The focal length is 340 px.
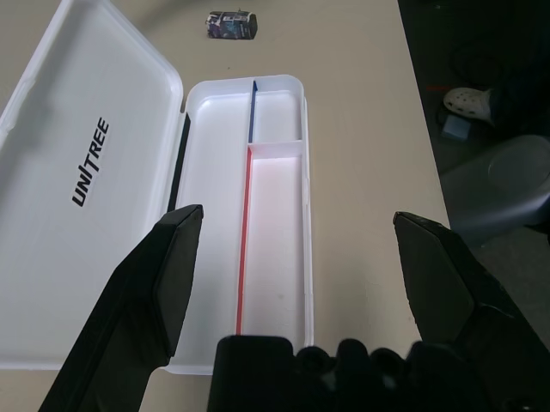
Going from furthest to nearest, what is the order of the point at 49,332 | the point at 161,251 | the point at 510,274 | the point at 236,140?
the point at 510,274 → the point at 236,140 → the point at 49,332 → the point at 161,251

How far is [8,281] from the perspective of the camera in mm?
135

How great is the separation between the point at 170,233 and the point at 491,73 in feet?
5.053

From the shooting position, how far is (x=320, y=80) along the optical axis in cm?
26.5

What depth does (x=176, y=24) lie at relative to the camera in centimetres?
32.3

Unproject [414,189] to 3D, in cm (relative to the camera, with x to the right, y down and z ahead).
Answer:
(8.6, -1.1, 21.0)

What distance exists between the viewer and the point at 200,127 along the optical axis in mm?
251

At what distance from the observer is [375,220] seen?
204mm

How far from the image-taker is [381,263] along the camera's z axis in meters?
0.191

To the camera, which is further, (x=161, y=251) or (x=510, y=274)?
(x=510, y=274)

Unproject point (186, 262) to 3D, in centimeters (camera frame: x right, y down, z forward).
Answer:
(-2.7, 1.7, 10.4)

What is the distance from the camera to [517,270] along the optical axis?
0.912 metres

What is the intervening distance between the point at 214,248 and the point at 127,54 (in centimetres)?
13.6

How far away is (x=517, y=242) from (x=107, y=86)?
3.568 ft

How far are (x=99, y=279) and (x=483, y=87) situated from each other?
1468mm

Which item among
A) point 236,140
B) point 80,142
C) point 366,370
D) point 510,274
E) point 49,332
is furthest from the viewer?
point 510,274

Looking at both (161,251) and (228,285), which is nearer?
(161,251)

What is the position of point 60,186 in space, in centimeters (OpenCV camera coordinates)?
(-10.4, -1.0, 16.3)

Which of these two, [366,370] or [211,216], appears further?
[211,216]

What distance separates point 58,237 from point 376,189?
6.93 inches

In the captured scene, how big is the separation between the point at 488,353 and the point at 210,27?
0.313m

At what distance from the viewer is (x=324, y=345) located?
0.571 ft

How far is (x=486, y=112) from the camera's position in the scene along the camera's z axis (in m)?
1.132
